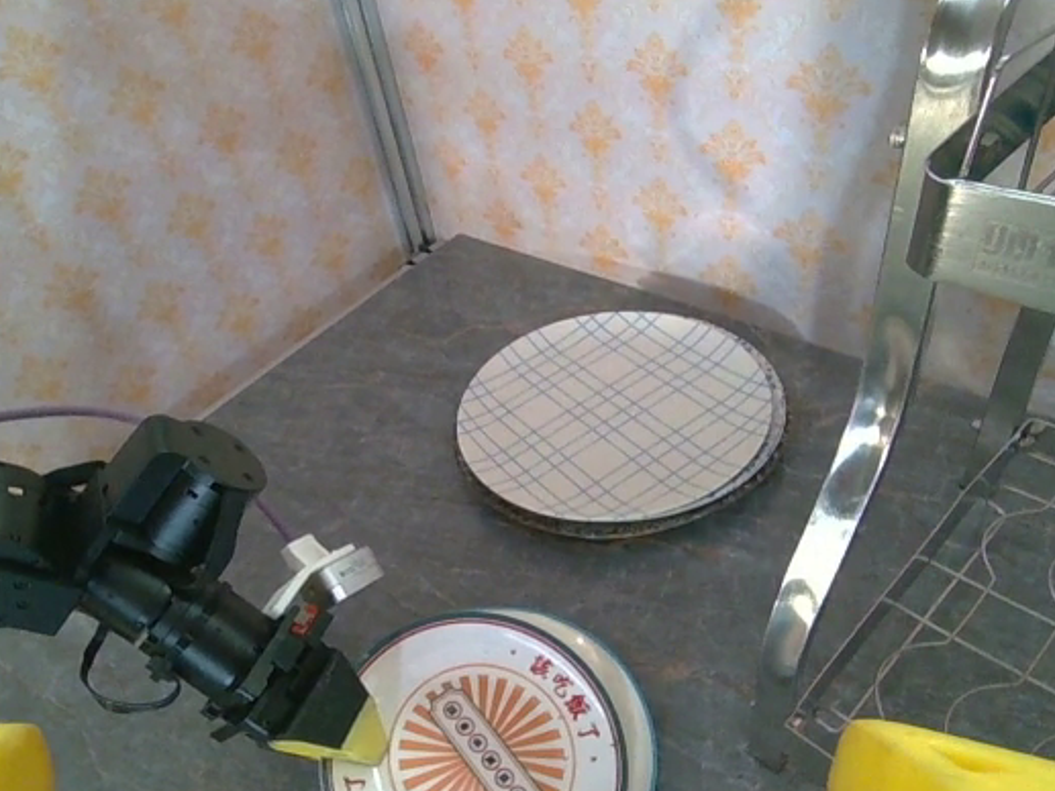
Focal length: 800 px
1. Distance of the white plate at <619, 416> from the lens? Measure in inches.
26
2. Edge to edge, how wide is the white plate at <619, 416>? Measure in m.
0.26
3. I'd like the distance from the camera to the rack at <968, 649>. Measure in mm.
449
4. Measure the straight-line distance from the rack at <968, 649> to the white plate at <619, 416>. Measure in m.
0.30
